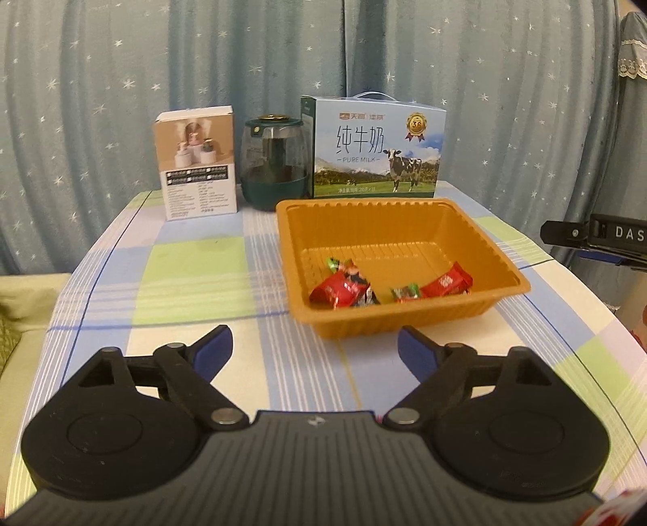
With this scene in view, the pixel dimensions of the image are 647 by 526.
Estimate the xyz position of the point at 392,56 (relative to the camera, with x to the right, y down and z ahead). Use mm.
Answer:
(181, -475, 585)

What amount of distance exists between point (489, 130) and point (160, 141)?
0.88 meters

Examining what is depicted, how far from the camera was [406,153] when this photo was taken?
551 mm

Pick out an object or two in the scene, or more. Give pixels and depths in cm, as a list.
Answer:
- green-ended sweet (332, 264): 37.3 cm
- checked pastel-cloth desk (194, 275): 37.5 cm
- star-printed grey-blue curtain (100, 100): 51.6 cm
- red foil packet (341, 292): 30.1 cm
- small white-and-beige product box (198, 159): 46.3 cm
- orange ribbed plastic tray (505, 259): 32.2 cm

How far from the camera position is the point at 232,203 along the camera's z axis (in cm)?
52.3

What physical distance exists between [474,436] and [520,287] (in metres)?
0.31

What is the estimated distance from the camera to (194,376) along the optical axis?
0.245ft

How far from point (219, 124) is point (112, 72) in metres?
0.39

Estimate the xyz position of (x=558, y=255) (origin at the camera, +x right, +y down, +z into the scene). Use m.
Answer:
(1.192, -0.004, 1.126)

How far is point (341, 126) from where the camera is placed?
0.50 m

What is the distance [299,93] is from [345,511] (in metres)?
0.68

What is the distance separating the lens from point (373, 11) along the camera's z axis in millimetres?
532

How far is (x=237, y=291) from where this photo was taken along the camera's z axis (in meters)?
0.35

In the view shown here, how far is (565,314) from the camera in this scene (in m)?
0.32

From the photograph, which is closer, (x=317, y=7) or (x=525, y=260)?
(x=525, y=260)

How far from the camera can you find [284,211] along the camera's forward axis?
0.38m

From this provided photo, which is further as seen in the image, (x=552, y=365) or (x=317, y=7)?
(x=317, y=7)
